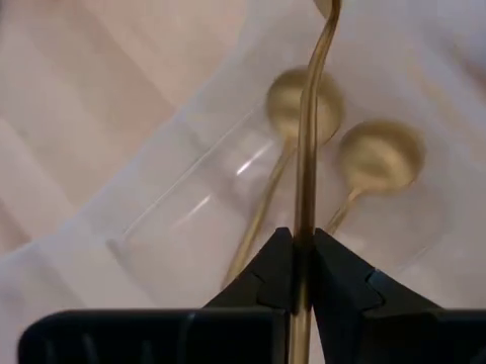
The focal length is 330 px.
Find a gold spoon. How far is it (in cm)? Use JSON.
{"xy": [382, 151], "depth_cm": 15.9}
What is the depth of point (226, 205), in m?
0.191
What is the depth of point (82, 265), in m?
0.213
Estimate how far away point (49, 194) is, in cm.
21.3
